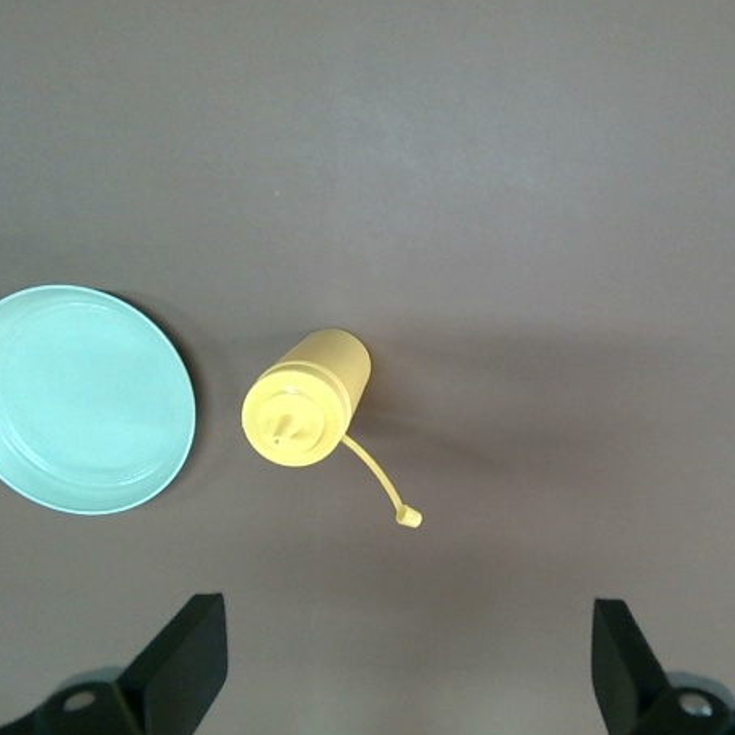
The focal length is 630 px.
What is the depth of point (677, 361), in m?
0.539
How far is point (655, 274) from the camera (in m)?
0.522
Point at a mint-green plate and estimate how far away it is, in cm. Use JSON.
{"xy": [74, 397], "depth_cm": 53.7}
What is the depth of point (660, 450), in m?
0.557
